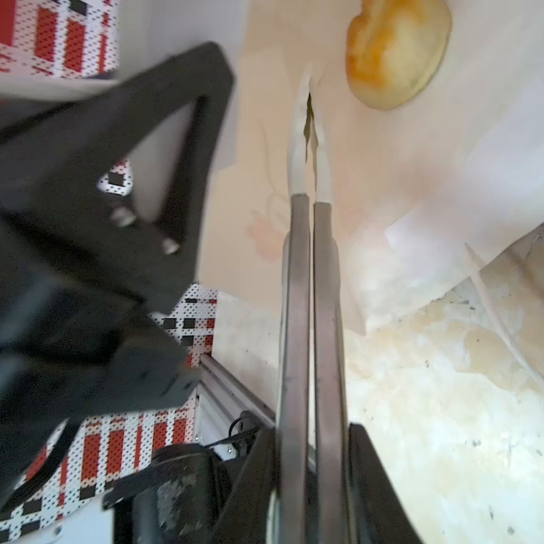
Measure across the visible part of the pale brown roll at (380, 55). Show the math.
True size ≈ 6.7 cm
Opposite edges: (346, 55), (442, 55)
Size in pixels = 442 − 346 = 96 px
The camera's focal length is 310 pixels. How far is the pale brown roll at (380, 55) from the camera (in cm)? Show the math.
Distance from the camera = focal length × true size ÷ size in pixels = 310 × 6.7 ÷ 96 = 21.6 cm
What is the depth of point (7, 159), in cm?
7.2
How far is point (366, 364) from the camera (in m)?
0.253
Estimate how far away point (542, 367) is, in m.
0.157
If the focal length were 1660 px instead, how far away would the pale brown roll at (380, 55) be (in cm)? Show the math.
Distance from the camera = focal length × true size ÷ size in pixels = 1660 × 6.7 ÷ 96 = 115.9 cm
